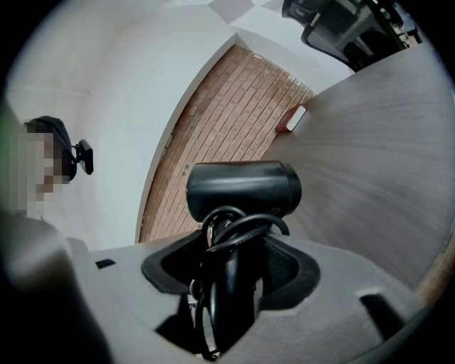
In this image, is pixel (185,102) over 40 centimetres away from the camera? Yes.
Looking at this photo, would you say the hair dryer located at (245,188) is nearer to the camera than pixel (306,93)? Yes.
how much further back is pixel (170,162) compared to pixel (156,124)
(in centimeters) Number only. 20.8
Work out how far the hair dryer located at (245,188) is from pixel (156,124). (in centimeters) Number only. 83.1
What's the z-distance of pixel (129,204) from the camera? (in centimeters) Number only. 84.4
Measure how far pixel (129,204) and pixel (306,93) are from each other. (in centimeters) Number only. 187.2
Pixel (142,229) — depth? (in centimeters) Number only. 110.5
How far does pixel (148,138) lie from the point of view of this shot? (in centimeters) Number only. 65.4
